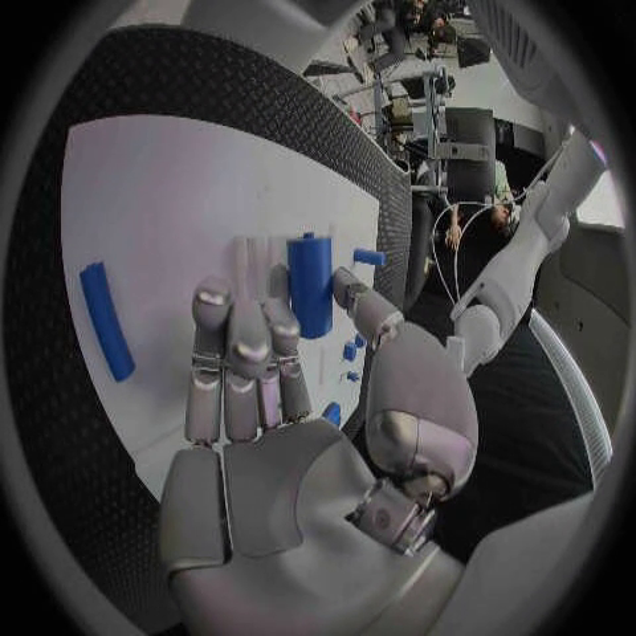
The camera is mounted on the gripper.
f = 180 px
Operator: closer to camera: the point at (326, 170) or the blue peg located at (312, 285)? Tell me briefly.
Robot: The blue peg located at (312, 285), it seems.
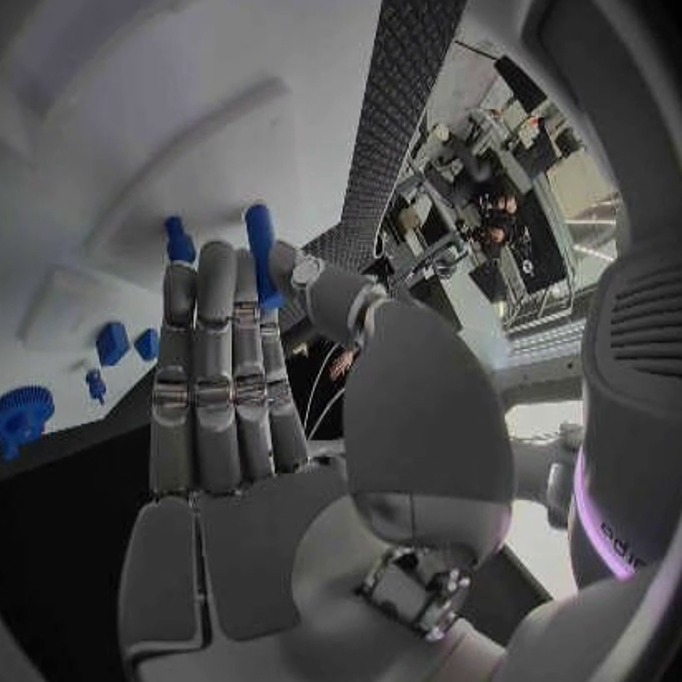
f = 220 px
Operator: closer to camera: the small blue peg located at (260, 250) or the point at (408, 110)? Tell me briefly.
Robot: The small blue peg located at (260, 250), it seems.
